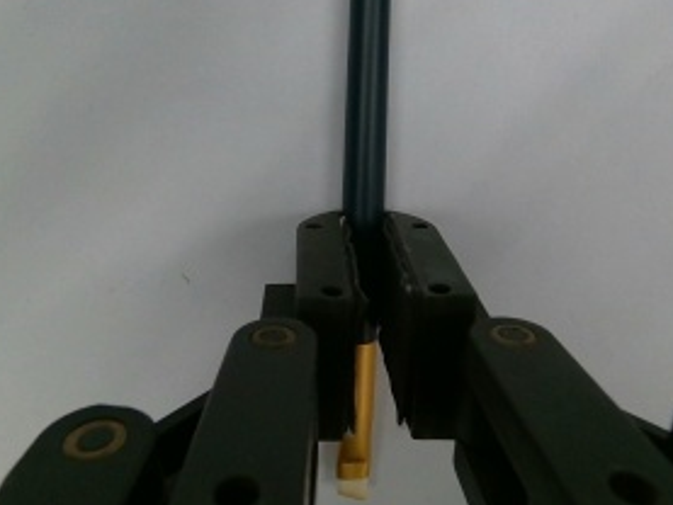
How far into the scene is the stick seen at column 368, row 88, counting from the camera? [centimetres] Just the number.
9.4
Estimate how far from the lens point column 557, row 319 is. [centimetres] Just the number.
11.3
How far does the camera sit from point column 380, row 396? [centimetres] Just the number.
10.2
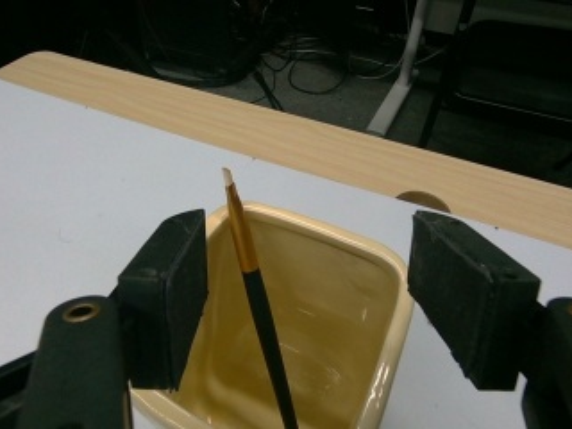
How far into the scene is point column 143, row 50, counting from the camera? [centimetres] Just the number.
150.6
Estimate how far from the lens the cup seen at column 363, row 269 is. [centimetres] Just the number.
15.0
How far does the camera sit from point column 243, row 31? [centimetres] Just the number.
166.6
